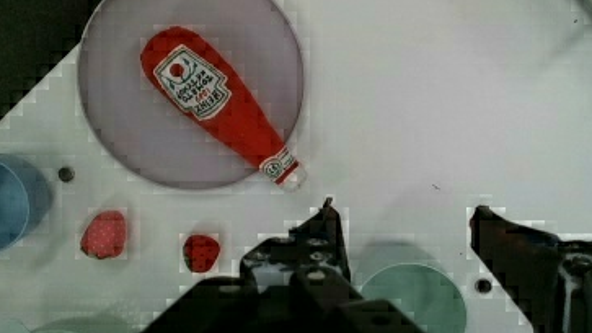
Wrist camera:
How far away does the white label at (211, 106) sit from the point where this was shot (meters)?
approximately 0.514 meters
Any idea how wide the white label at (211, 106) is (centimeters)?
approximately 7.2 centimeters
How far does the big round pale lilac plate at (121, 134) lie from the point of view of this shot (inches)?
approximately 21.6 inches
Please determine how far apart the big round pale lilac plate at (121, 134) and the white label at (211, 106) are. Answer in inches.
approximately 4.5 inches
